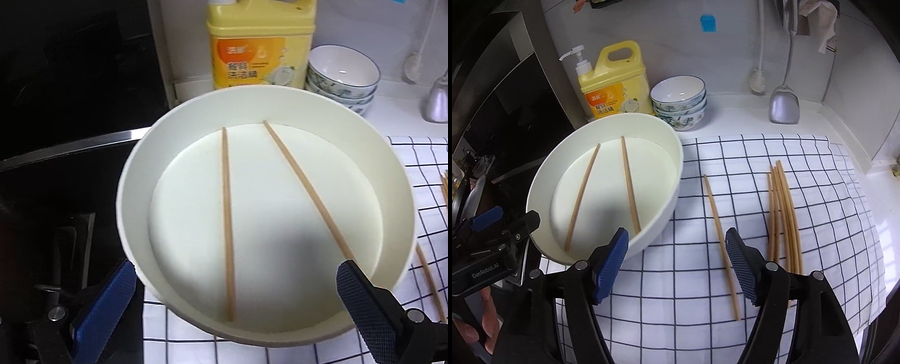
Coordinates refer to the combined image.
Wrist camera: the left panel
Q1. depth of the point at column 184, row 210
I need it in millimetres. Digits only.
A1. 268

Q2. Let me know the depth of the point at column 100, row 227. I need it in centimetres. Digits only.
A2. 28.9

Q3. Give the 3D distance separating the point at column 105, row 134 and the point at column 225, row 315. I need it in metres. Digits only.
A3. 0.326

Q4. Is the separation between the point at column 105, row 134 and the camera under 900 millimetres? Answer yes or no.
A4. yes

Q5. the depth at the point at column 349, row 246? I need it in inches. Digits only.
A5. 9.1

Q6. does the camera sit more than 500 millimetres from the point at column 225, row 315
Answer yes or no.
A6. no

